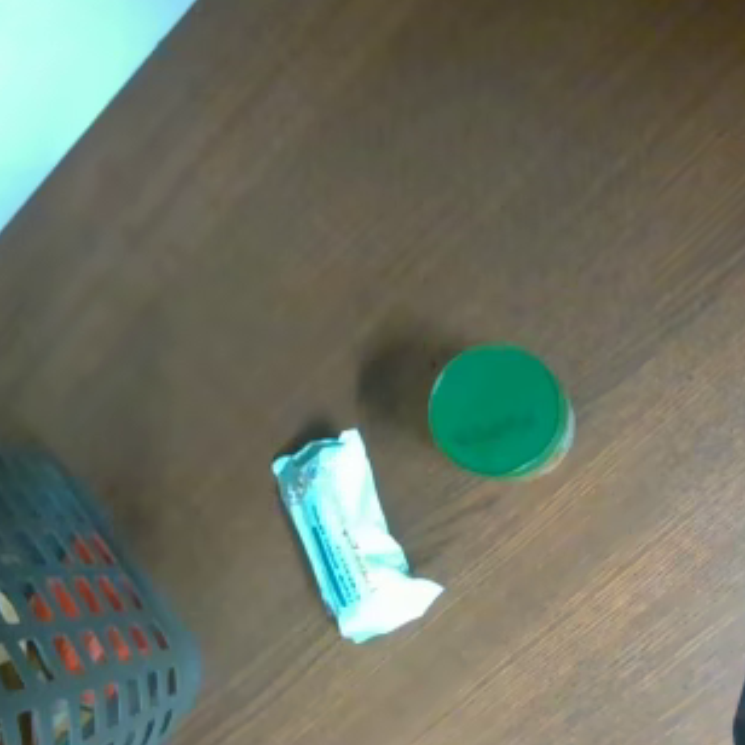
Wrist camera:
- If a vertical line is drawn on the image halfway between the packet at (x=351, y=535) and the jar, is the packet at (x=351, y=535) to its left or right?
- Left.
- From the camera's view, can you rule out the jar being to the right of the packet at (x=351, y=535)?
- No.
